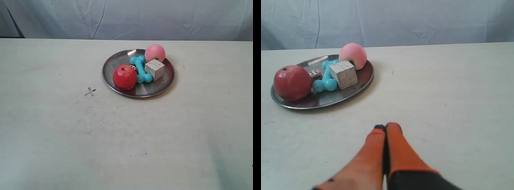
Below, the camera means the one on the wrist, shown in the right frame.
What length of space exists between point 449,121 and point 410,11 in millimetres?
504

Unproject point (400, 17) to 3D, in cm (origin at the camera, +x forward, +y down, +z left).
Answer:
(75.1, -26.7, -5.3)

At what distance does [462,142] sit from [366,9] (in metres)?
0.621

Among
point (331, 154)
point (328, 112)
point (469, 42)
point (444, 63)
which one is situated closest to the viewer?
point (331, 154)

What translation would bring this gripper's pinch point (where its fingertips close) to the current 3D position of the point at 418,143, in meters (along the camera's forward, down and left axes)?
(0.214, 0.064, -0.055)

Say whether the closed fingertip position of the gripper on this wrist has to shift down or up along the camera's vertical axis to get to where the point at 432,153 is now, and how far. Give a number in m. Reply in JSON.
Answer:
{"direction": "down", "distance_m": 0.076}

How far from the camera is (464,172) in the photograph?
0.932 ft

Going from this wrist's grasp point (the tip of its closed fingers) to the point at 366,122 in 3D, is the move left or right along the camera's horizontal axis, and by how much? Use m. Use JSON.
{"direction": "left", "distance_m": 0.039}

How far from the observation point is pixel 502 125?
35.0 cm

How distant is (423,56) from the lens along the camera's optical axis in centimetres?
60.1

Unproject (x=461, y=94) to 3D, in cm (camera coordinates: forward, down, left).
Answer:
(43.3, 1.7, -16.5)

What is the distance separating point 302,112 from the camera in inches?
16.86

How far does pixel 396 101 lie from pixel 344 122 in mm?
121

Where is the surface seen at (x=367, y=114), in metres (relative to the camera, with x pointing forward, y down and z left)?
(0.403, 0.058, 0.040)

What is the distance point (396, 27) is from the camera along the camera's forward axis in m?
0.776

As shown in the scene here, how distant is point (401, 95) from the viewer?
0.449m

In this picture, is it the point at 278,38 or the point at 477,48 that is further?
the point at 278,38

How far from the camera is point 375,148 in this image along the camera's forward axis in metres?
0.085

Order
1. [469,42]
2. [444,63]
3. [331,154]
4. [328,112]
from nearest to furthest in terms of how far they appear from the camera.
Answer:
[331,154], [328,112], [444,63], [469,42]

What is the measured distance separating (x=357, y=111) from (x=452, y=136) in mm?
195

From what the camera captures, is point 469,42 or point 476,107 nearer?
point 476,107

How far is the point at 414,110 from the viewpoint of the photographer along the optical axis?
1.318ft

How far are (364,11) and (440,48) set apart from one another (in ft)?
1.115

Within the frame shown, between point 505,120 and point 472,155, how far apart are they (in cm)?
10.8

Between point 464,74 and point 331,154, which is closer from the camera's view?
point 331,154

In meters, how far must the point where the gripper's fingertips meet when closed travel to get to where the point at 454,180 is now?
0.207

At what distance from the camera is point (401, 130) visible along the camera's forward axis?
35.7 cm
